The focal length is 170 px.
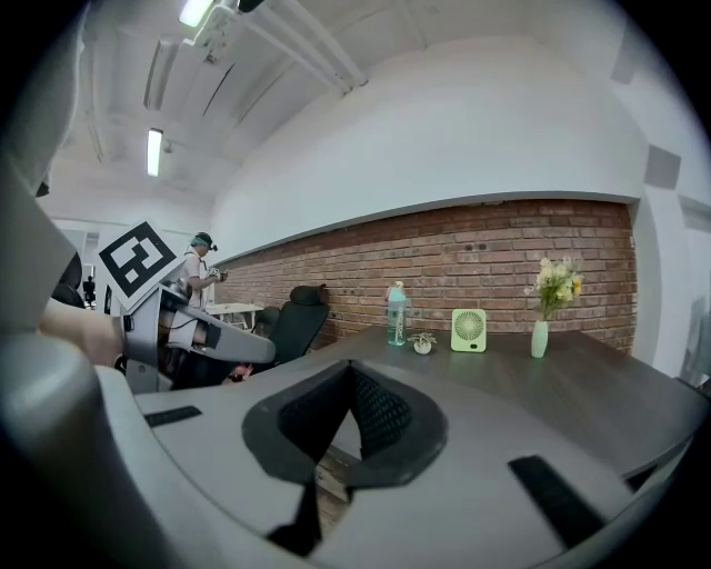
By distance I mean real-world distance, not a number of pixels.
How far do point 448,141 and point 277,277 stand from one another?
5.868 ft

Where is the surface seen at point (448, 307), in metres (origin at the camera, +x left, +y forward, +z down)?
(-0.498, 0.828, 0.142)

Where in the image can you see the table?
[577, 389]

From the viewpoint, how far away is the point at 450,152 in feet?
2.251

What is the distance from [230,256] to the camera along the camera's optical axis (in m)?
2.157

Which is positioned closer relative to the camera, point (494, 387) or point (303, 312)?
point (494, 387)

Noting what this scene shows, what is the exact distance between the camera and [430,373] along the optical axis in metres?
0.433

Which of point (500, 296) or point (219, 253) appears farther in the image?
point (219, 253)

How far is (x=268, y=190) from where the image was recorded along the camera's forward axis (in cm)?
160.3

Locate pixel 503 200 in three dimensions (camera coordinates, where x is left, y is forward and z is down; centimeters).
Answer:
(-74.9, 63.4, -40.6)

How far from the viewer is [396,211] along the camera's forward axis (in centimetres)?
89.6

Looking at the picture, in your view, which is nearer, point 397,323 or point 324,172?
point 397,323

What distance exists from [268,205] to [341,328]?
4.815 ft

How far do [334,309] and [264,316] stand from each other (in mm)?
926

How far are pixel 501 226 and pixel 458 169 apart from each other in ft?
1.199

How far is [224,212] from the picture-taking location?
250.0 cm

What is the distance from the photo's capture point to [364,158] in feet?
3.151

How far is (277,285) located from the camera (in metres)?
1.654
